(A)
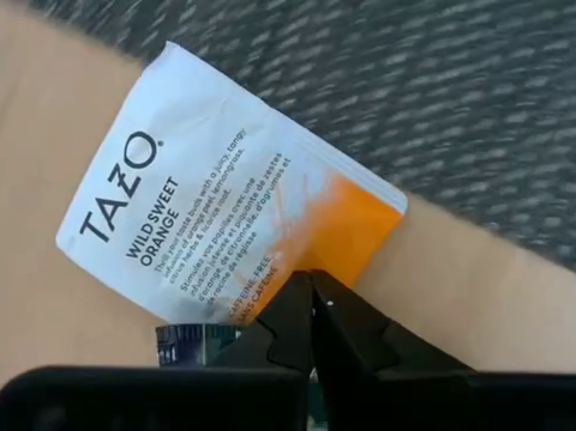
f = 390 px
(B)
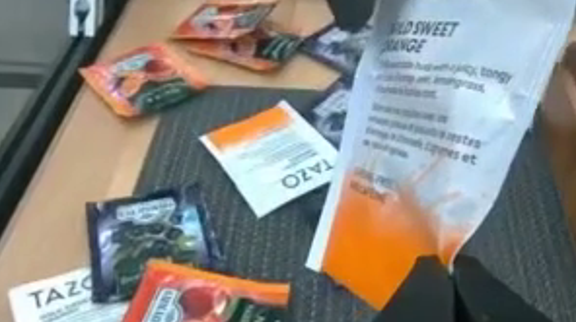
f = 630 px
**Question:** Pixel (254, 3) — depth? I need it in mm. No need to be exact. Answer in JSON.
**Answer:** {"answer_mm": 554}

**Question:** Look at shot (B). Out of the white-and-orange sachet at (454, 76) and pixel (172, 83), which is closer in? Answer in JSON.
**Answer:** {"answer": "white-and-orange sachet at (454, 76)"}

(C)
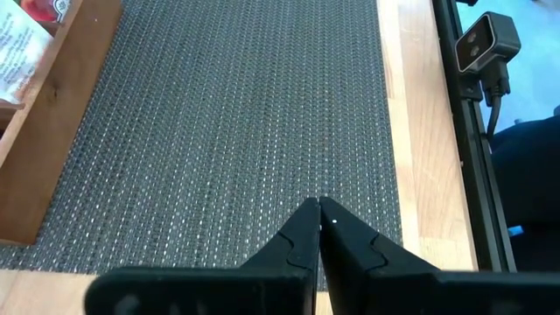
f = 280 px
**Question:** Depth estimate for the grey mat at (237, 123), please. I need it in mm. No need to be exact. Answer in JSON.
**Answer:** {"answer_mm": 265}

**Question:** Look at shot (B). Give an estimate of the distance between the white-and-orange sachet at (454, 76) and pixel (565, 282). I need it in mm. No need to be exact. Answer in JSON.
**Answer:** {"answer_mm": 268}

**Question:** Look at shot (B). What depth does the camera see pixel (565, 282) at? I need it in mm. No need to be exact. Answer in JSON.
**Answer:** {"answer_mm": 336}

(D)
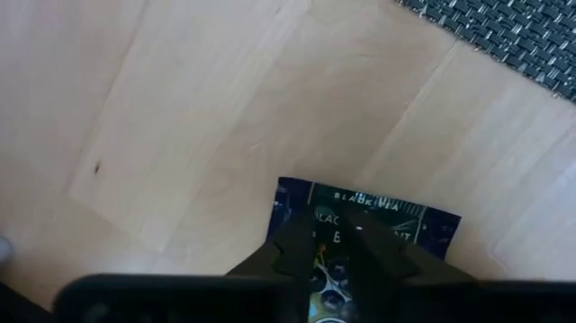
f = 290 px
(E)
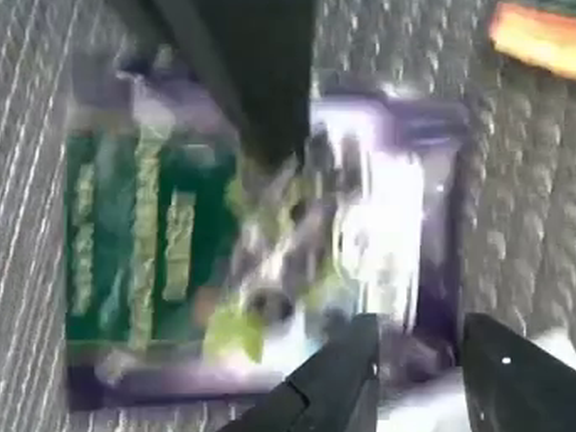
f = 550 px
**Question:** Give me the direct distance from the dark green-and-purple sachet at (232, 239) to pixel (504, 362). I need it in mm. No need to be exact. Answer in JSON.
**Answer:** {"answer_mm": 81}

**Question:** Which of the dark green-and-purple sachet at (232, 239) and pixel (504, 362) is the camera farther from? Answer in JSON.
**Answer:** {"answer": "dark green-and-purple sachet at (232, 239)"}

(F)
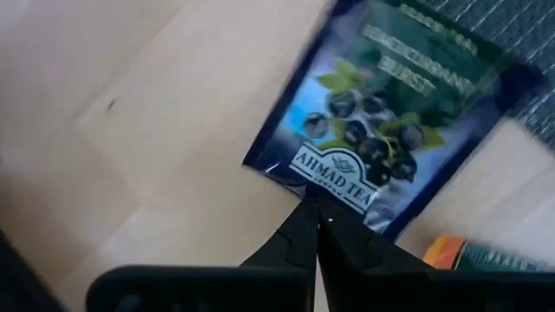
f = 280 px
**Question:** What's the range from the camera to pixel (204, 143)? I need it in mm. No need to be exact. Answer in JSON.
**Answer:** {"answer_mm": 122}

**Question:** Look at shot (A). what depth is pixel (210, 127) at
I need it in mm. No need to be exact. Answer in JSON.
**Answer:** {"answer_mm": 108}

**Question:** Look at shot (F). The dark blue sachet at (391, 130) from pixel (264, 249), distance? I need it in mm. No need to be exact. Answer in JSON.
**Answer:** {"answer_mm": 70}

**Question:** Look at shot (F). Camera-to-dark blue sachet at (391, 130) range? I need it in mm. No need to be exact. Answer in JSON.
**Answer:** {"answer_mm": 107}

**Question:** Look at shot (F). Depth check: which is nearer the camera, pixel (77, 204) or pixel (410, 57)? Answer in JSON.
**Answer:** {"answer": "pixel (410, 57)"}

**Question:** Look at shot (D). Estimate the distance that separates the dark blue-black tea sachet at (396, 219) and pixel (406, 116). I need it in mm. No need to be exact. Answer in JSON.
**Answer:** {"answer_mm": 38}

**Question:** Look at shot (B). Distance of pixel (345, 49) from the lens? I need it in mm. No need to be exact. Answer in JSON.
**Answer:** {"answer_mm": 505}

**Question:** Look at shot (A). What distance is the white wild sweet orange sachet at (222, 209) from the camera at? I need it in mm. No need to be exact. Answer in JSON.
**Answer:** {"answer_mm": 109}

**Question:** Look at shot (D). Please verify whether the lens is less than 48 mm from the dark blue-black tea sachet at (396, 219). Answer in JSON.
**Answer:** {"answer": false}

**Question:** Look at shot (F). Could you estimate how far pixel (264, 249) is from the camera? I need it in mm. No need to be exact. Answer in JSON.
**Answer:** {"answer_mm": 64}

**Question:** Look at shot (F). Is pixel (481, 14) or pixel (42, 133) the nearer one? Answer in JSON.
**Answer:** {"answer": "pixel (481, 14)"}

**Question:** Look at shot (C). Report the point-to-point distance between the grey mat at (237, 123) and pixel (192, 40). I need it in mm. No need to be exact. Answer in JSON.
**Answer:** {"answer_mm": 113}

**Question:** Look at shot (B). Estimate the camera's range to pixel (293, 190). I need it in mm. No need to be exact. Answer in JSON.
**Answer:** {"answer_mm": 393}

